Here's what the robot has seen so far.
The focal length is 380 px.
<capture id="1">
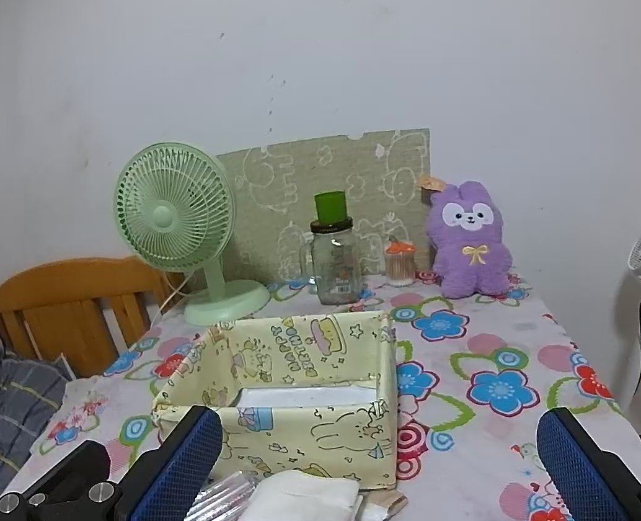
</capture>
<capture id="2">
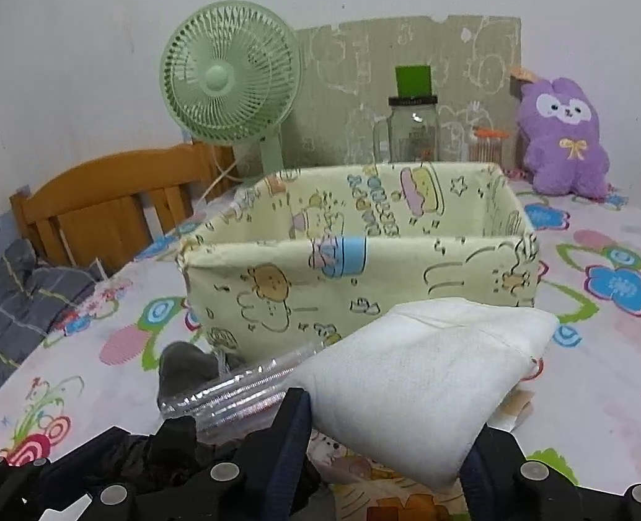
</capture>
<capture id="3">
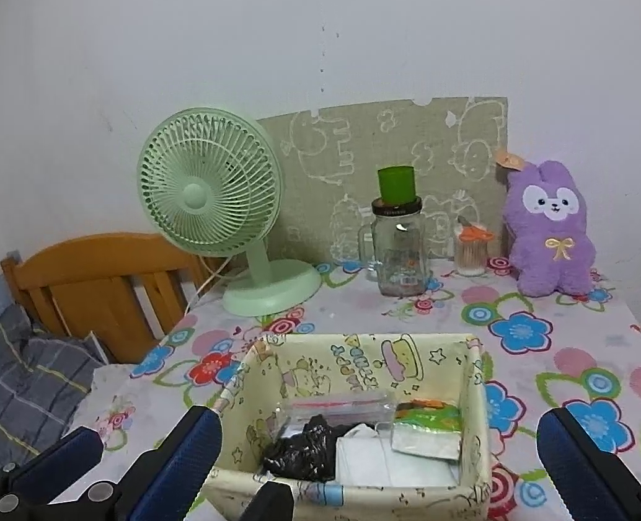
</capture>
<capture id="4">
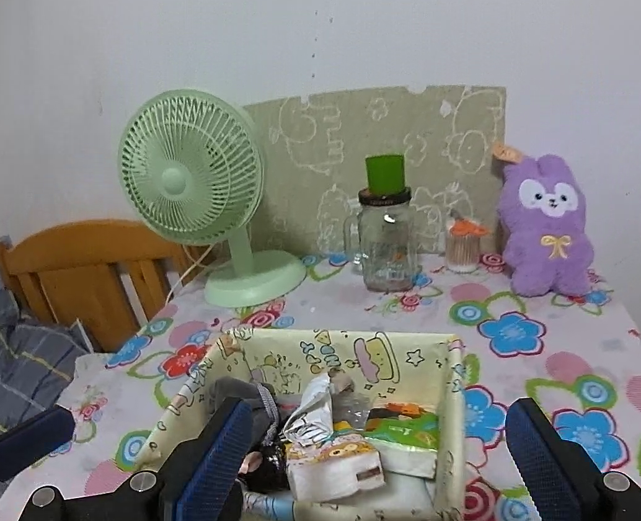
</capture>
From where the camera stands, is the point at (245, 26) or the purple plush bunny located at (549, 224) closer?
the purple plush bunny located at (549, 224)
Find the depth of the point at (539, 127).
about 49.9 cm
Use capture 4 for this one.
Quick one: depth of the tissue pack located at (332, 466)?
about 17.6 cm
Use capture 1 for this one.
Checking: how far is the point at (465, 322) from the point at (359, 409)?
about 32.6 cm
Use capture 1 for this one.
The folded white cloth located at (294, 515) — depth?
about 20.1 cm
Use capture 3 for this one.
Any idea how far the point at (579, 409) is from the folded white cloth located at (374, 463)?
about 21.6 cm
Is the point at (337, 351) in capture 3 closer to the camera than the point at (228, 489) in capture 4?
no
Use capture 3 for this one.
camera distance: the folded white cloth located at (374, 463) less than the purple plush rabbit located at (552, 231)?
yes
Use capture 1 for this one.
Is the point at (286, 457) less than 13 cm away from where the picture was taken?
no
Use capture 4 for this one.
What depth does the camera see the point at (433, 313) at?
about 46.3 cm
